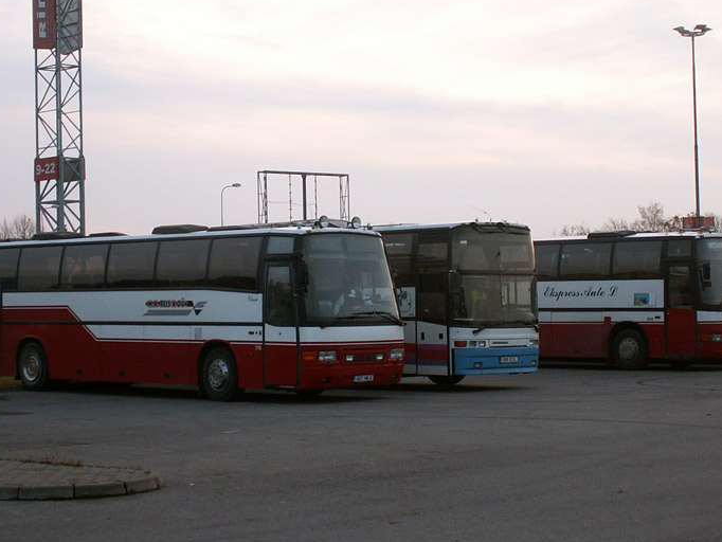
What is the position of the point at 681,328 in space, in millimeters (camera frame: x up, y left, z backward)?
(-1338, -7403, -27756)

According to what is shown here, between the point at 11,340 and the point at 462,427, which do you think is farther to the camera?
the point at 11,340

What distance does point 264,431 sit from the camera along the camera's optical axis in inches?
632

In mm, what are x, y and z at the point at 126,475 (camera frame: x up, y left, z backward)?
(-1837, 2101, -11030)

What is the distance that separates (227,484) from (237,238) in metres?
10.9

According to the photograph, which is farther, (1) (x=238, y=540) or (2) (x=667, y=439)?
(2) (x=667, y=439)

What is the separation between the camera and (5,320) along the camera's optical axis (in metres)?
26.1

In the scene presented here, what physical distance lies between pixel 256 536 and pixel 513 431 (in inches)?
288

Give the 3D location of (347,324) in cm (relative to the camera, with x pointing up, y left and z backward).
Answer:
(-91, 22, -2064)

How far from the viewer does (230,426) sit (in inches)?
669

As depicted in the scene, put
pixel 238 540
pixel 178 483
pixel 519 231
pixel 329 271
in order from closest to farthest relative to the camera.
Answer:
pixel 238 540
pixel 178 483
pixel 329 271
pixel 519 231

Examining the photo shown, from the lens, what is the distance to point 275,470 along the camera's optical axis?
1210cm

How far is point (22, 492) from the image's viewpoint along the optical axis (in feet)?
34.3

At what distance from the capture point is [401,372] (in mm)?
21354

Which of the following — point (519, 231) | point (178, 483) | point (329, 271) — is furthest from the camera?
point (519, 231)

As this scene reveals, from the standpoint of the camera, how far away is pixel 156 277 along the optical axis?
23.0 m

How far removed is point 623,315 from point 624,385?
5347 millimetres

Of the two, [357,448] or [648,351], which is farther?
[648,351]

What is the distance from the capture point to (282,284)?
68.0 ft

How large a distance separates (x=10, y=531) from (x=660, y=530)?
470 centimetres

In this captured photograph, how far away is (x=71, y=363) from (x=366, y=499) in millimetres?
15616

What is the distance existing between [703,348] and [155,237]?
41.6ft

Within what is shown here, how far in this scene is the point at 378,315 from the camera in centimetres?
2108
